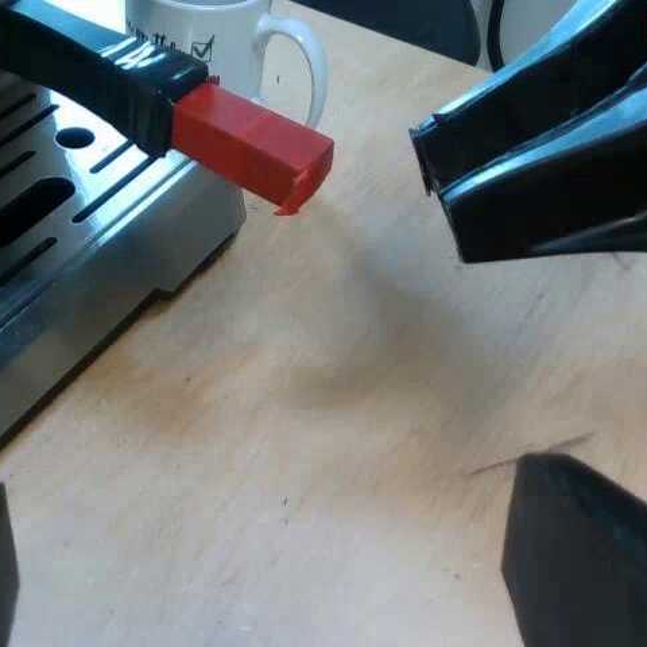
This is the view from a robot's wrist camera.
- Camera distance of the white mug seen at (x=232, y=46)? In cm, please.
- 44.0 centimetres.
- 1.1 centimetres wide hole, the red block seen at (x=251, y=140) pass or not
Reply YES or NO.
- NO.
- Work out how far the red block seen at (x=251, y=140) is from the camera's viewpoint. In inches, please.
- 9.2 inches.
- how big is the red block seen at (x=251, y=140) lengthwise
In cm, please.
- 4.8 centimetres.
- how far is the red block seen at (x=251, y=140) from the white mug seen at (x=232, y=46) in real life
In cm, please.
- 23.1 centimetres.
